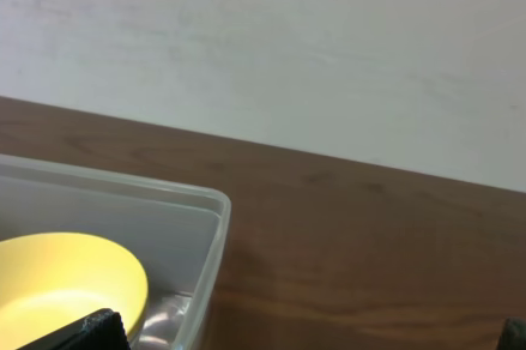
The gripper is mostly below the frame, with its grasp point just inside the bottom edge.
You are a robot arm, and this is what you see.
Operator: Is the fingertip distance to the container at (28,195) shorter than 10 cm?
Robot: No.
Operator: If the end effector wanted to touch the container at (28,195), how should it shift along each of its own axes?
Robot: 20.0 cm left, 3.8 cm down, 18.0 cm forward.
